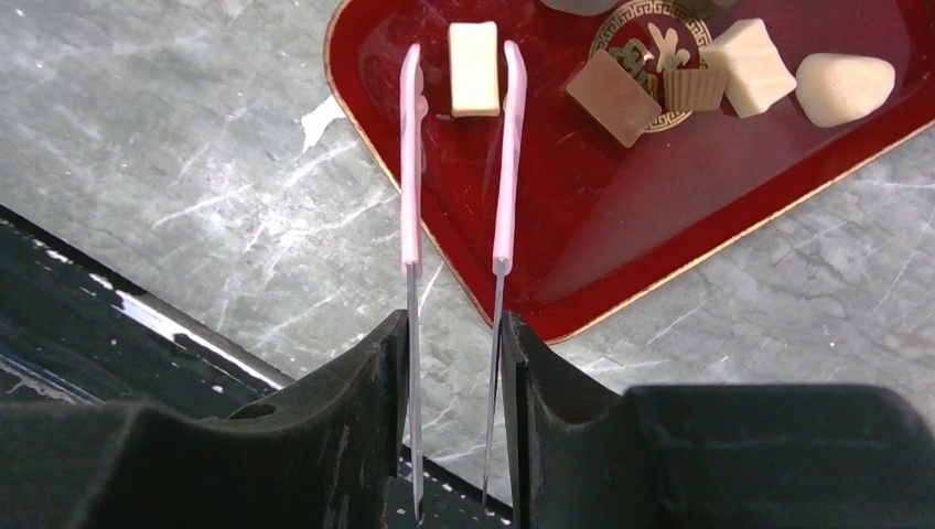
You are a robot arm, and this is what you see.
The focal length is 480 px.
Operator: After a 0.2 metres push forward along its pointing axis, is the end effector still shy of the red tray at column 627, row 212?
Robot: no
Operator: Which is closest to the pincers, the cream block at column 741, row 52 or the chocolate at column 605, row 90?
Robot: Nearer: the chocolate
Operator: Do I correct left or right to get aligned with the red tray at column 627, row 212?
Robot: I'm going with right.
